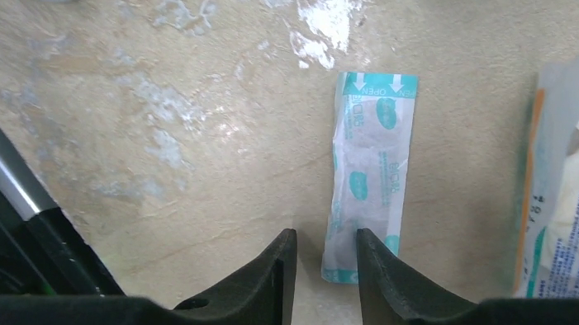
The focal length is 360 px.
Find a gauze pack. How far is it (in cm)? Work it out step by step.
Position in the image: (376, 96)
Endpoints: (335, 175), (405, 181)
Size in pixels = sqrt((405 - 335)**2 + (181 - 175)**2) = 70 px
Real size ~ 2.8 cm
Depth = focal length * real size / size in pixels = 360 * 2.8 / 70 = 14.4 cm
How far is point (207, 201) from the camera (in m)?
0.16
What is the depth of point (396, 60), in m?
0.14
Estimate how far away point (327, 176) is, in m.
0.15
